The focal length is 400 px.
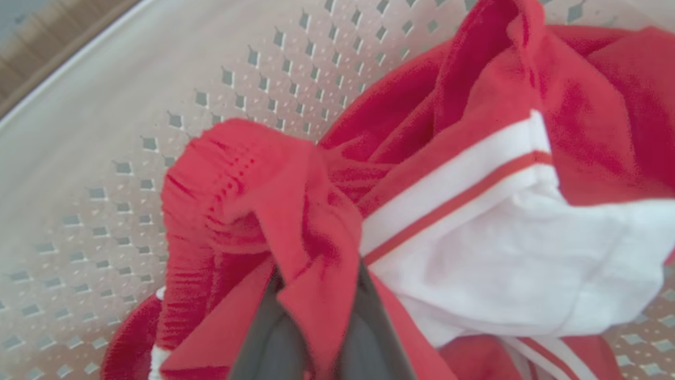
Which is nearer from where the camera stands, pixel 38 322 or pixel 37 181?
pixel 37 181

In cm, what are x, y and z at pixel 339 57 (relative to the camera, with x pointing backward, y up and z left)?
(-17.5, 5.9, -0.1)

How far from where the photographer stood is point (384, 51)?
18.3 centimetres

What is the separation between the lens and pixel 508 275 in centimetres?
11.5

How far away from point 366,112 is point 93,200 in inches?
4.53

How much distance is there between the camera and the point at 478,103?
0.12 meters

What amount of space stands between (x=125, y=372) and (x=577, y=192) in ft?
0.66

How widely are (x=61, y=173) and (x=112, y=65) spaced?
3.8 cm

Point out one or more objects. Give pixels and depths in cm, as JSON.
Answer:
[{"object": "clothing", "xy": [587, 83], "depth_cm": 12.1}, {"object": "perforated basket wall", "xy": [53, 219], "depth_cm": 12.4}]

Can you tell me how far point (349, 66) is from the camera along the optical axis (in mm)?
183

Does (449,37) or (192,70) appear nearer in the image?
(192,70)

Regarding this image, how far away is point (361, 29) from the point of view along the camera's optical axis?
167mm

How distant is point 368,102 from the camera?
0.18 m

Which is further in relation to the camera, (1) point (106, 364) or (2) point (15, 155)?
(1) point (106, 364)

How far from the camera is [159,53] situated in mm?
115

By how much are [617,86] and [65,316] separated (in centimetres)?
21.8

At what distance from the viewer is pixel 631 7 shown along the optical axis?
0.420 ft

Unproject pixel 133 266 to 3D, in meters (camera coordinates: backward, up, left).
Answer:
(-0.176, -0.035, 0.092)
